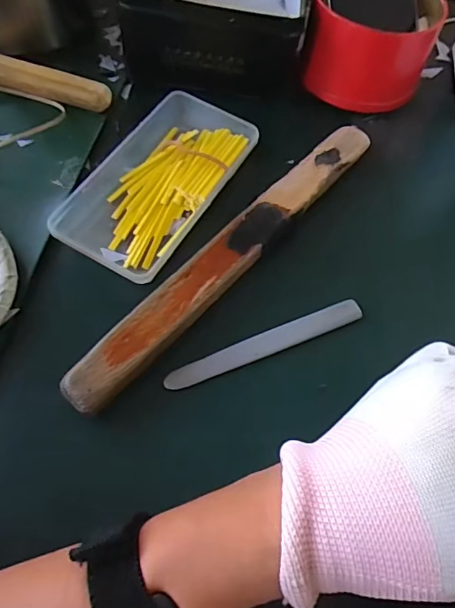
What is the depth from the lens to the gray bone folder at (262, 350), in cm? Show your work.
Opposite edges: (163, 385), (359, 306)
Real size parallel to the image plane ≈ 13.2 cm
Apparent size = √((359 - 163)² + (385 - 306)²) = 211 px
Focal length ≈ 470 px
Depth = focal length × real size / apparent size = 470 × 13.2 / 211 = 29.4 cm
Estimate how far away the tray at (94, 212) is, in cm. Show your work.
Opposite edges: (211, 105), (91, 259)
Real size parallel to the image plane ≈ 13.8 cm
Apparent size = √((211 - 91)² + (259 - 105)²) = 195 px
Depth = focal length × real size / apparent size = 470 × 13.8 / 195 = 33.3 cm
